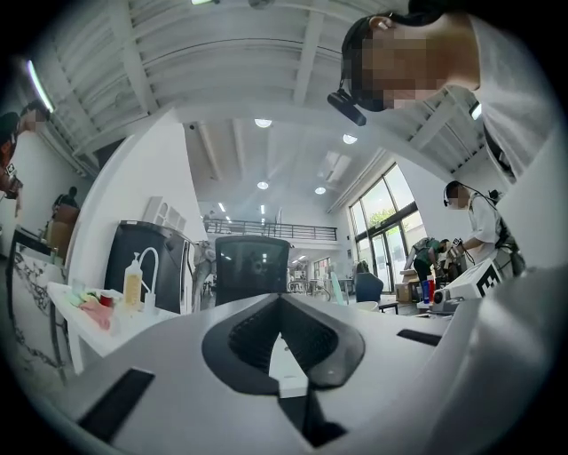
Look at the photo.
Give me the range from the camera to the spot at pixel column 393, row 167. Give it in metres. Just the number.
3.764

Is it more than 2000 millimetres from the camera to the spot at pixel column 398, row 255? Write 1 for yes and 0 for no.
1

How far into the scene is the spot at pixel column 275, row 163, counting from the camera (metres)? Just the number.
5.498

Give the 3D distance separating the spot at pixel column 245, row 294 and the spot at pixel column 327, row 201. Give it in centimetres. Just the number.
709.3

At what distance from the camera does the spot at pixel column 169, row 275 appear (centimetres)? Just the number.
82.9

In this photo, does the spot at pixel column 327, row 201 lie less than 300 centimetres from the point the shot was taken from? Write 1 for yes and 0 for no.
0

